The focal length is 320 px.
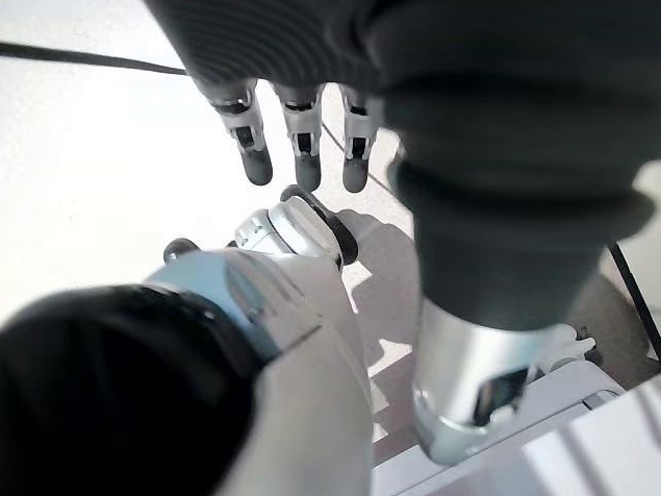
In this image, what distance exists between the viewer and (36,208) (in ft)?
2.213

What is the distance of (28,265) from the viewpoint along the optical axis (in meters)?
0.696

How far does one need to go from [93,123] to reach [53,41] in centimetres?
15.2

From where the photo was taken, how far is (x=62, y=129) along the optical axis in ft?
2.122

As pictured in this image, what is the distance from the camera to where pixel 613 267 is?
63.9 centimetres

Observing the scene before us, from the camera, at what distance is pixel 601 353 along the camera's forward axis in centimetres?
65.0

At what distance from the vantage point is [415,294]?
2.225 ft

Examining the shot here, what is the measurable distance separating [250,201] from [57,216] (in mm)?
410

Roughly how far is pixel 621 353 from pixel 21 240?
4.157ft

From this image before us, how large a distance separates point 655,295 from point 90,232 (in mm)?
1136

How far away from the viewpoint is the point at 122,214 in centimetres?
66.9

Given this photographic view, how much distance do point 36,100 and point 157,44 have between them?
0.267 meters

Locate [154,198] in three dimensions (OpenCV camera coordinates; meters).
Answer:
(-0.359, -0.099, 0.660)

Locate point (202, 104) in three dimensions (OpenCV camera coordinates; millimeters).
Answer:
(-243, -268, 630)

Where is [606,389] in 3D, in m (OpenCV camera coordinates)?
(0.420, 0.216, 0.487)

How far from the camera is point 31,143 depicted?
2.141ft

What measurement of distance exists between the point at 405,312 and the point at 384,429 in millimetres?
291

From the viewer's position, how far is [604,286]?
64.5 centimetres
